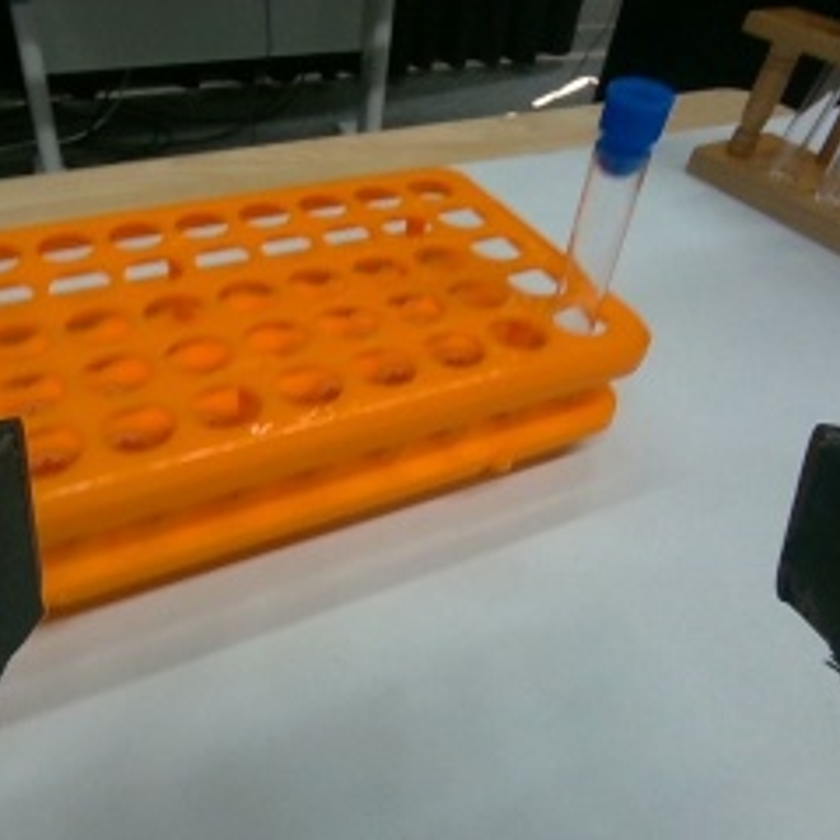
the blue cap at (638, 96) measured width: 1.4 centimeters
